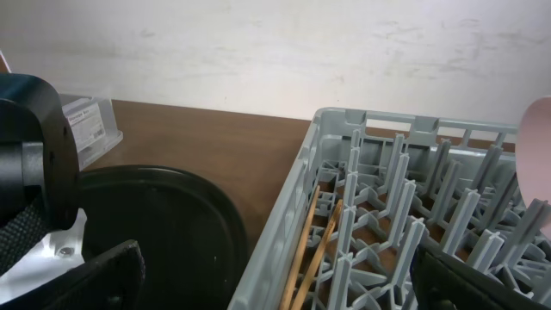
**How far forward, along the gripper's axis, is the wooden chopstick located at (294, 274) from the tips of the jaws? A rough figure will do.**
~0.12 m

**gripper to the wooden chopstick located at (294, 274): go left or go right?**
right

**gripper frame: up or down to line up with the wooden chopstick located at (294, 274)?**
down

